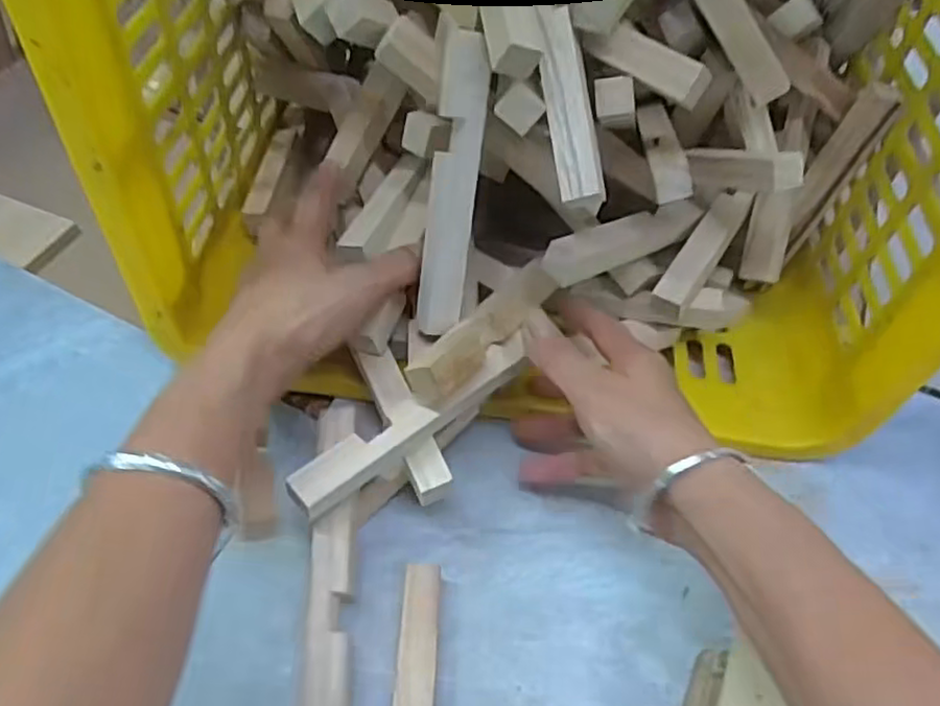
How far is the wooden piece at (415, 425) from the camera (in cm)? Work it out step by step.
Edges: (294, 502), (522, 341)
Physical size ≈ 14.1 cm
Apparent size = √((522 − 294)² + (502 − 341)²) = 279 px
Focal length ≈ 720 px
Distance = focal length × physical size / apparent size = 720 × 14.1 / 279 = 36.4 cm
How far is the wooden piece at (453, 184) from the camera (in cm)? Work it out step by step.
Edges: (471, 30), (438, 335)
Physical size ≈ 15.7 cm
Apparent size = √((471 − 438)² + (335 − 30)²) = 307 px
Distance = focal length × physical size / apparent size = 720 × 15.7 / 307 = 36.8 cm
